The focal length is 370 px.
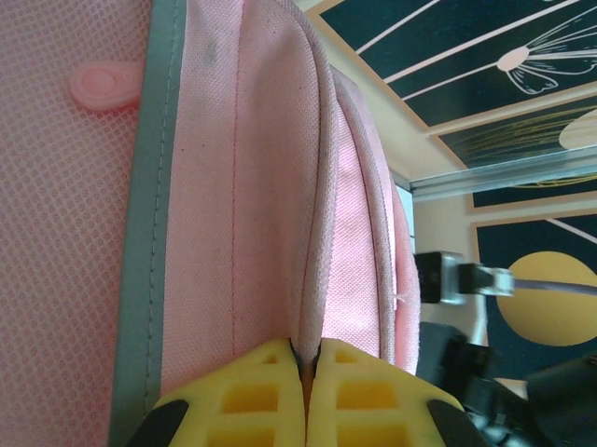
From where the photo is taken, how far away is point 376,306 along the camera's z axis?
0.12m

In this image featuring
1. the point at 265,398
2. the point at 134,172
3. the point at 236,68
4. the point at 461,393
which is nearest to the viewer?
the point at 265,398

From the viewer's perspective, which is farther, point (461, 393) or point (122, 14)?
point (461, 393)

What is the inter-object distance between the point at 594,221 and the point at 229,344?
81.0 centimetres

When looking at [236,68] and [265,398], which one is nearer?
[265,398]

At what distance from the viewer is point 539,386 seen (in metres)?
0.25

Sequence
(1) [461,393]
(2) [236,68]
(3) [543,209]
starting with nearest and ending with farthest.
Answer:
(2) [236,68] < (1) [461,393] < (3) [543,209]

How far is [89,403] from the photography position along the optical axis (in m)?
0.08

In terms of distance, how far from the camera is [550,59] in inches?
16.41

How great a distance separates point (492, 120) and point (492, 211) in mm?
279

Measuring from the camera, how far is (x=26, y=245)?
8.5cm

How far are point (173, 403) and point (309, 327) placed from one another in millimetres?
32

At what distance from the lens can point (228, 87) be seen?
111mm

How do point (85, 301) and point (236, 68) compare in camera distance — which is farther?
point (236, 68)

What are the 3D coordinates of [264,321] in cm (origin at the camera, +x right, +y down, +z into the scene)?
(-0.8, 2.5, 9.5)

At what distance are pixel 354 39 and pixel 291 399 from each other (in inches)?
15.48

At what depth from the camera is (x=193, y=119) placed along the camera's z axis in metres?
0.10

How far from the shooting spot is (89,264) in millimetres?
89

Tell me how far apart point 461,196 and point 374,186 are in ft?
2.56

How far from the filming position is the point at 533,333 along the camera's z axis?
70.3cm

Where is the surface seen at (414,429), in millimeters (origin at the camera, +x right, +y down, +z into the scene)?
(18, 32, 56)

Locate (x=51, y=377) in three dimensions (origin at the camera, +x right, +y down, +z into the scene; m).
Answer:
(-0.054, 0.034, 0.081)

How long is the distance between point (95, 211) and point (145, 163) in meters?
0.02
